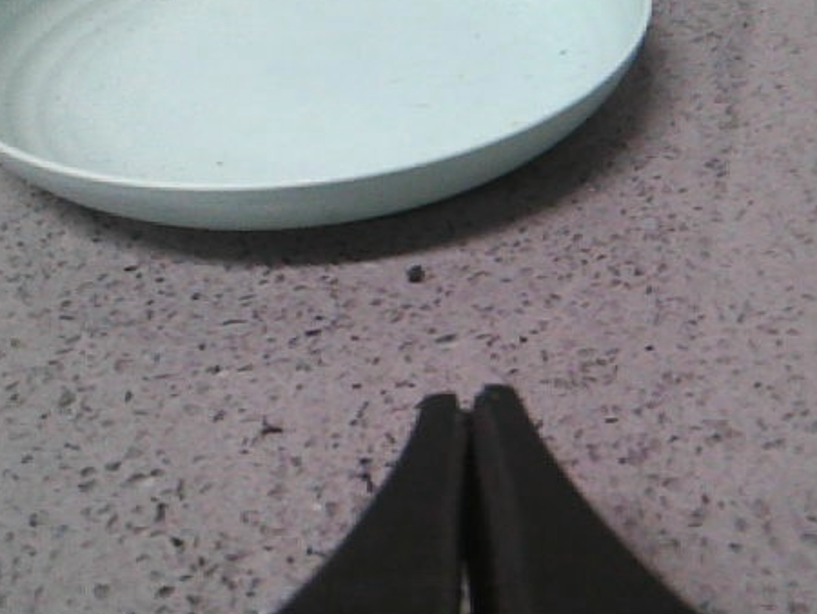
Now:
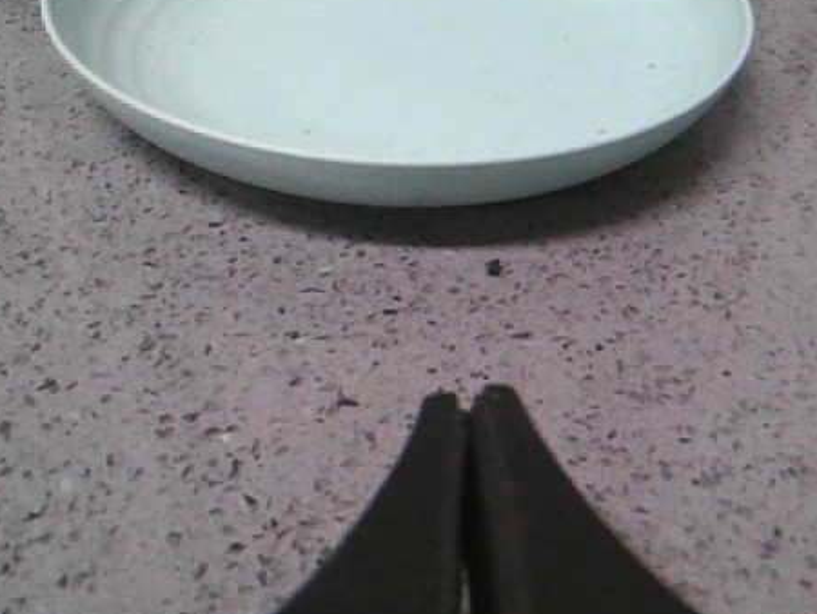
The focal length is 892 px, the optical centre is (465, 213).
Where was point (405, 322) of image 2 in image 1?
[328, 341]
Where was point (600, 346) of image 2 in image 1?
[523, 338]
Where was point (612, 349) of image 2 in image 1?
[536, 340]
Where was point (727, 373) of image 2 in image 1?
[649, 348]
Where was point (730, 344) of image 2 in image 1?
[652, 318]
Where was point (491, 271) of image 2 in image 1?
[412, 278]
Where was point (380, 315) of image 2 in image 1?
[302, 337]
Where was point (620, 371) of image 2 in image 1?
[544, 361]
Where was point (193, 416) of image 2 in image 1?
[115, 465]
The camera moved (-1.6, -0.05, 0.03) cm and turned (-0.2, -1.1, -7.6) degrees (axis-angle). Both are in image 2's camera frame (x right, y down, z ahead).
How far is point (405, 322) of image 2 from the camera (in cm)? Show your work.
In image 1: (328, 341)
Lens distortion: small
Corrected for the turn = (328, 341) rotated by (0.2, 1.1, 7.6) degrees = (330, 319)
Shift in x = 330 - 405 = -75 px
Pixels from centre = 330 - 465 = -135 px
Depth = (focal length * move right - pixels from centre * move ahead) / shift = (892 * (-1.6) - (-135) * 0.03) / (-75) = (-1427.2 - (-4.05)) / (-75) = -1423.15 / (-75) = 19.0 cm
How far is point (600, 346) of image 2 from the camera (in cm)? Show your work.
In image 1: (523, 338)
Lens distortion: small
Corrected for the turn = (523, 338) rotated by (0.2, 1.1, 7.6) degrees = (523, 343)
Shift in x = 523 - 600 = -77 px
Pixels from centre = 523 - 465 = 58 px
Depth = (focal length * move right - pixels from centre * move ahead) / shift = (892 * (-1.6) - 58 * 0.03) / (-77) = (-1427.2 - 1.74) / (-77) = -1428.94 / (-77) = 18.6 cm
